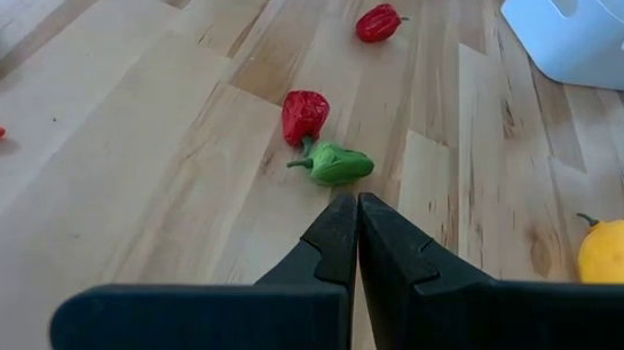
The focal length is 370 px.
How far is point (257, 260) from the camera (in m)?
0.18
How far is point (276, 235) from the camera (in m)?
0.19
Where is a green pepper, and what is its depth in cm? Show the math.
Position in the image: (337, 165)
Opposite edges: (324, 184), (337, 146)
Size in the image = √((337 - 324)² + (184 - 146)²) = 40 px
Physical size ≈ 2.2 cm
Distance from the camera = focal length · physical size / size in the image = 370 · 2.2 / 40 = 20.4 cm
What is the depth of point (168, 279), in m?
0.16
